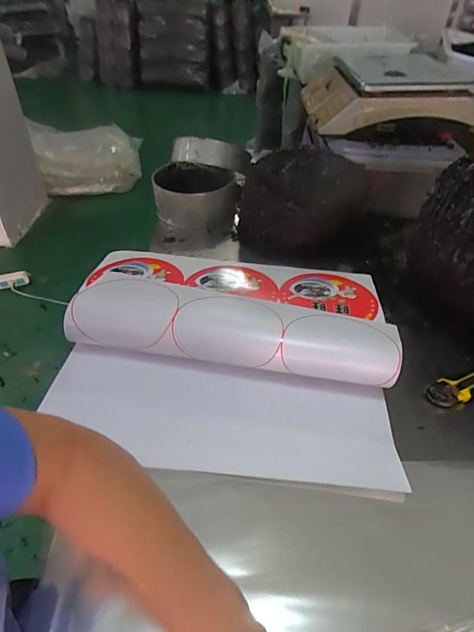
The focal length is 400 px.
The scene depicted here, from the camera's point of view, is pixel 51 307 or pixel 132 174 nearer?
pixel 51 307

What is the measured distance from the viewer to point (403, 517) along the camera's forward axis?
15.85 inches

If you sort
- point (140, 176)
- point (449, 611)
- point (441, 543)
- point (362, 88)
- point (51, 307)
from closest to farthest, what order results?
point (449, 611)
point (441, 543)
point (362, 88)
point (51, 307)
point (140, 176)

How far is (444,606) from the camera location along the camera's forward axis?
342 mm

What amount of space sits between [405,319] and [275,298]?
0.801ft

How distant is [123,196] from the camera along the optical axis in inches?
83.96

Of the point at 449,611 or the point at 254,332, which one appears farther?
the point at 254,332

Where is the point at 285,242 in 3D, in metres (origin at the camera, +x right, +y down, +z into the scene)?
(0.090, -0.138, 0.741)

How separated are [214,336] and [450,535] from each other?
33.8 centimetres

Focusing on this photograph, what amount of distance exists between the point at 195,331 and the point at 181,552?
11.39 inches

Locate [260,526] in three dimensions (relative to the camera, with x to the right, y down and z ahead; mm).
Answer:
(23, 214, 401)

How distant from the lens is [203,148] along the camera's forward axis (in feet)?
2.843

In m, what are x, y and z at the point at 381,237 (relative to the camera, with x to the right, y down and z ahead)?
(0.269, -0.147, 0.736)

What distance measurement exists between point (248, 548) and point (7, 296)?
66.17 inches

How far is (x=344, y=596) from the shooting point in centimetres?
35.6

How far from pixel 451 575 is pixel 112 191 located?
2.393 meters

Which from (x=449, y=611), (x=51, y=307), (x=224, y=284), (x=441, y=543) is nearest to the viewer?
(x=449, y=611)

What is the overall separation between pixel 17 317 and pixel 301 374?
1.450 meters

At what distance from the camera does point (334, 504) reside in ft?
1.360

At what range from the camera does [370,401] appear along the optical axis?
527 mm

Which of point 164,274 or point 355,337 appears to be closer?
point 355,337

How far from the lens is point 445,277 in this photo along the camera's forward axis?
2.012 ft

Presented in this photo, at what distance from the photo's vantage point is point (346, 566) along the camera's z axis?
37.3 cm
